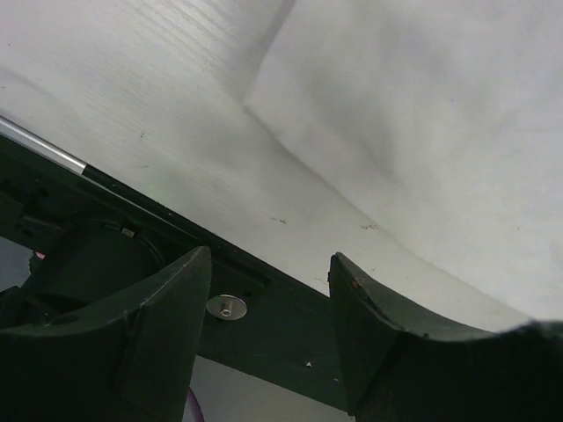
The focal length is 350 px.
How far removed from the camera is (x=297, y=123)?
17.1 centimetres

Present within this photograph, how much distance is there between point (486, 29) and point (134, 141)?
17.1 centimetres

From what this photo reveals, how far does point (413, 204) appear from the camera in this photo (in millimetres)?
197

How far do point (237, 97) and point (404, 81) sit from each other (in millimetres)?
77

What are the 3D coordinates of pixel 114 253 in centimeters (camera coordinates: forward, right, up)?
(18.6, -8.9, -2.1)

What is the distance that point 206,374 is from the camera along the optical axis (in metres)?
0.337

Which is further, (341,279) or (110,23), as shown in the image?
(110,23)

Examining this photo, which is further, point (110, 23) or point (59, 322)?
point (110, 23)

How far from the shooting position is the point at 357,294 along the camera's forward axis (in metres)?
0.093

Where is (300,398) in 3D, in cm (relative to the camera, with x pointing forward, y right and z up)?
(36.2, 2.2, -19.4)

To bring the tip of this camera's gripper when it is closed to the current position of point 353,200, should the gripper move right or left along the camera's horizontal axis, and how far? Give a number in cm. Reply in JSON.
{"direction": "right", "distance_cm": 4.7}

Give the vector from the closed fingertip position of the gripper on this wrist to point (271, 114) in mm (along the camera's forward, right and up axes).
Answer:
(19, 1, 66)

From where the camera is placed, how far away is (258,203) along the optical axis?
20.4 centimetres

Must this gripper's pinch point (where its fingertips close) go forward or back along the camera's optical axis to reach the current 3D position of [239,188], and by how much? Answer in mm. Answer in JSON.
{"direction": "forward", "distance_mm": 49}

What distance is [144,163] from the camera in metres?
0.191

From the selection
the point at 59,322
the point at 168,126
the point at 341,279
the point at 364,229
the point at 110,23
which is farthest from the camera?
the point at 364,229

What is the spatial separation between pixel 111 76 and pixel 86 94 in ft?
0.057

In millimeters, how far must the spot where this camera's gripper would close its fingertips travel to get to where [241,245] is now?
81

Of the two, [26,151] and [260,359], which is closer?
[26,151]

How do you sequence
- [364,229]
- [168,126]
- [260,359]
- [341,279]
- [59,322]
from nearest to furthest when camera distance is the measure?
1. [59,322]
2. [341,279]
3. [168,126]
4. [364,229]
5. [260,359]

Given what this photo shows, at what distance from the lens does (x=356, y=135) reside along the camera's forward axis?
6.81 inches

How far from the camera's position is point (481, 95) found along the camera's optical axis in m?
0.156

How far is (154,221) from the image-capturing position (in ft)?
0.698

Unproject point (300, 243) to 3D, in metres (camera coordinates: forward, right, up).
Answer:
(0.224, 0.013, -0.019)

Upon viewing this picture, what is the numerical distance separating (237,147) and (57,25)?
0.306ft

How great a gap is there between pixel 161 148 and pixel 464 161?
0.522 ft

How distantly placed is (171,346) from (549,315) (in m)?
0.285
